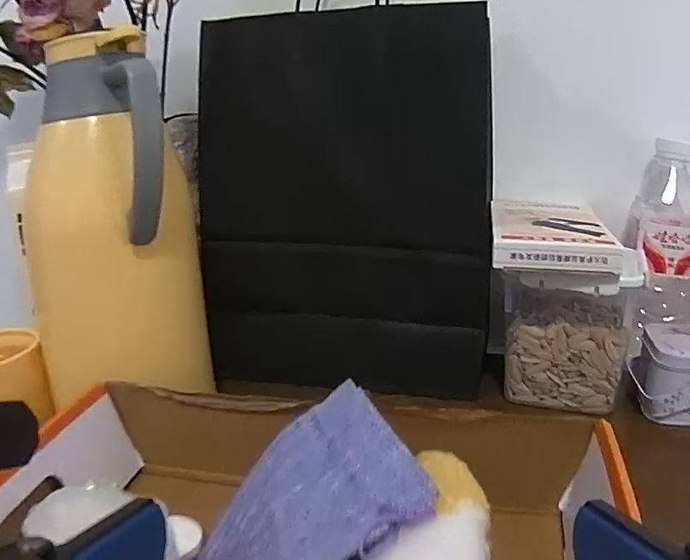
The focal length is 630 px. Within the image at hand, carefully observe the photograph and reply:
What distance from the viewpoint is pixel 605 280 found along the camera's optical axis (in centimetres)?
44.0

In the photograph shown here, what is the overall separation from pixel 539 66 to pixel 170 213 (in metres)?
0.357

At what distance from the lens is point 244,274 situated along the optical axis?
0.561m

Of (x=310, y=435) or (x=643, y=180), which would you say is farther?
(x=643, y=180)

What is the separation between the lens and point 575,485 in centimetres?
34.7

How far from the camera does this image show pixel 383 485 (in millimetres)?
257

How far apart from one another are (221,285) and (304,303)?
81 mm

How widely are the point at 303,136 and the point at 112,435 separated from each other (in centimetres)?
28.2

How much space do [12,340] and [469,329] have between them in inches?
15.80

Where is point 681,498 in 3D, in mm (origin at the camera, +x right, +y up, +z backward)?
(231, -145, -369)

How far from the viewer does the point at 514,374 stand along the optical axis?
1.659 ft

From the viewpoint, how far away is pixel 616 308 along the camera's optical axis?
458 mm

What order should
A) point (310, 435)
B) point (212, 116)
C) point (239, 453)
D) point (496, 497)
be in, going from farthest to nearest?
point (212, 116), point (239, 453), point (496, 497), point (310, 435)

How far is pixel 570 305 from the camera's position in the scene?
0.471 metres

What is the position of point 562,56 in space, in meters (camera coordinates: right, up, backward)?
(0.199, 0.214, -0.541)

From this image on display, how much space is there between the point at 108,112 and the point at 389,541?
0.346 metres

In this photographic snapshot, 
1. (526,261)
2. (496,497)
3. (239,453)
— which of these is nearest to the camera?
(496,497)

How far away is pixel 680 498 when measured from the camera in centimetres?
36.9

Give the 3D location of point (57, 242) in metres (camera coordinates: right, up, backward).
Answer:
(-0.208, 0.031, -0.423)

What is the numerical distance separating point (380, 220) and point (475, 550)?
0.322 m

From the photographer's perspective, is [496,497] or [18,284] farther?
[18,284]

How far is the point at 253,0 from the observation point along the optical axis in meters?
0.601
